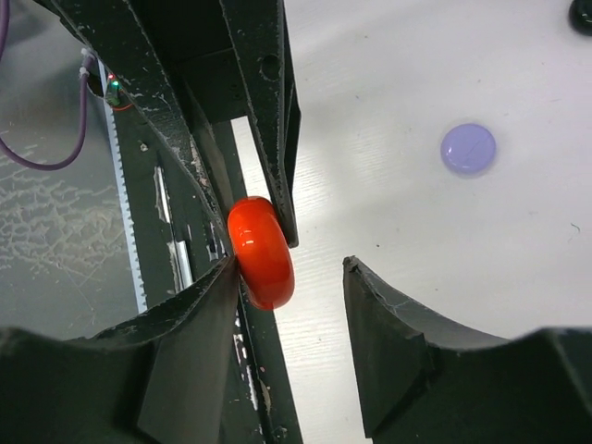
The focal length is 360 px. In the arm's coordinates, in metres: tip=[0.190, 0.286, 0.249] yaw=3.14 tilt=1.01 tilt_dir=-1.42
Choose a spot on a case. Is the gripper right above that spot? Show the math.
Case: pixel (261, 252)
Where the gripper would land: (291, 263)
Offset right in the picture ≈ -0.010 m
Offset up in the picture ≈ 0.004 m
Picture right, in the arm's axes = (cos(yaw), sin(yaw)) = (cos(3.14), sin(3.14)) = (-1.000, 0.002)
Picture up, in the arm's axes = (-sin(yaw), cos(yaw)) = (-0.002, -1.000)
Move = offset right · picture right + offset up · picture up = -0.010 · (-1.000, 0.002) + 0.004 · (-0.002, -1.000) = (0.010, -0.004) m
New position = tip + move = (0.190, 0.286) + (0.010, -0.004) = (0.200, 0.282) m
Length of the move = √(0.010² + (-0.004)²) = 0.011 m
Lined up (within 0.02 m)? 0.011 < 0.02, so yes
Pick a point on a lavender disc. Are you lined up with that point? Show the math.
Lavender disc: pixel (469, 149)
Where the gripper would land: (291, 263)
Offset right in the picture ≈ 0.120 m
Offset up in the picture ≈ 0.106 m
Picture right, in the arm's axes = (cos(yaw), sin(yaw)) = (cos(3.14), sin(3.14)) = (-1.000, 0.002)
Picture up, in the arm's axes = (-sin(yaw), cos(yaw)) = (-0.002, -1.000)
Move = offset right · picture right + offset up · picture up = 0.120 · (-1.000, 0.002) + 0.106 · (-0.002, -1.000) = (-0.120, -0.106) m
New position = tip + move = (0.190, 0.286) + (-0.120, -0.106) = (0.070, 0.180) m
Length of the move = √((-0.120)² + (-0.106)²) = 0.160 m
Lined up (within 0.02 m)? 0.160 ≥ 0.02, so no
